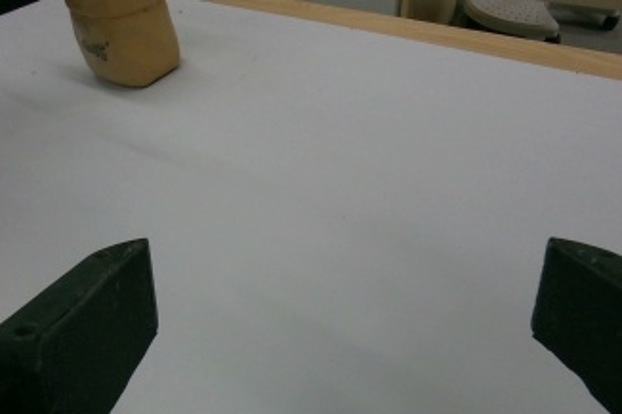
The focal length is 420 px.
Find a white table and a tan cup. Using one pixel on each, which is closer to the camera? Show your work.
White table: pixel (361, 163), depth ≈ 26.1 cm
Tan cup: pixel (124, 44), depth ≈ 32.0 cm
Compare the depths: 26.1 < 32.0
Answer: white table
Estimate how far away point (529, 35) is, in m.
1.55
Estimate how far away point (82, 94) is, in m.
0.35
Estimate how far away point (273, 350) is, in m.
0.18
